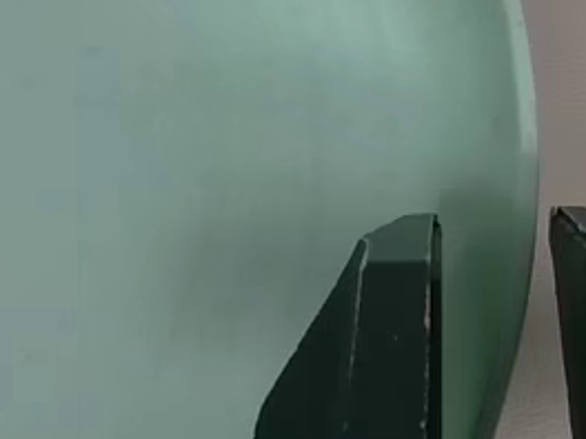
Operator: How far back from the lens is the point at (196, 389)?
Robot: 11.7 cm or so.
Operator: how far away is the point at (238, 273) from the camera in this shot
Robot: Close to 11.9 cm.
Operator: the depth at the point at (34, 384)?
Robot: The point at (34, 384) sits about 11.9 cm away.
